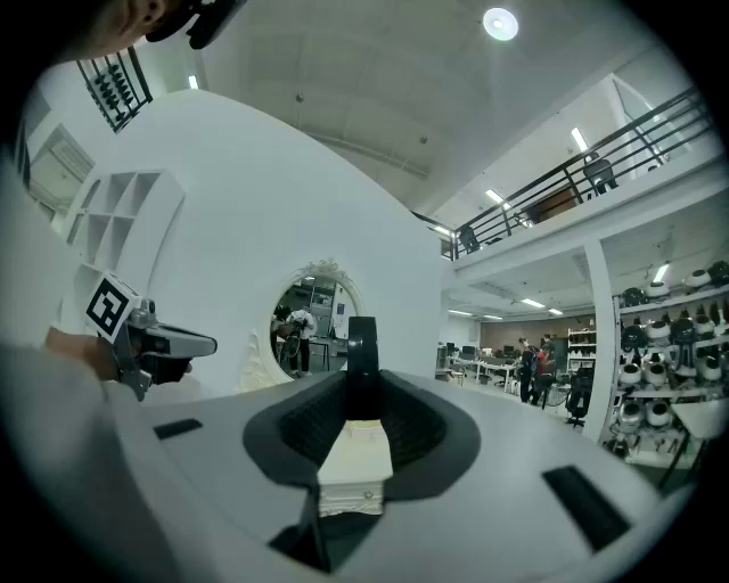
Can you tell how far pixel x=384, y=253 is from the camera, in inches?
36 inches

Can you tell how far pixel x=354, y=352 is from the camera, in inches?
4 inches

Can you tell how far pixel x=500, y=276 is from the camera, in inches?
93 inches

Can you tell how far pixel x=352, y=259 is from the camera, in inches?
33 inches

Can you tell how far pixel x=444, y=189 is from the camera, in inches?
127 inches

